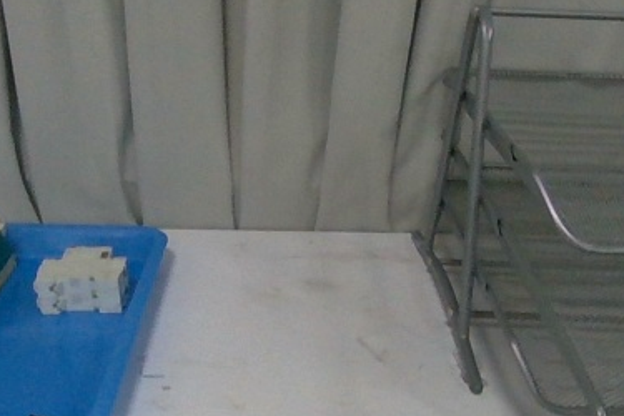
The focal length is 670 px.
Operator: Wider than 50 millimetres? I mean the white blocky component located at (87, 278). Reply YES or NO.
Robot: YES
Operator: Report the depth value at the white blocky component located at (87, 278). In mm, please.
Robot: ~605 millimetres
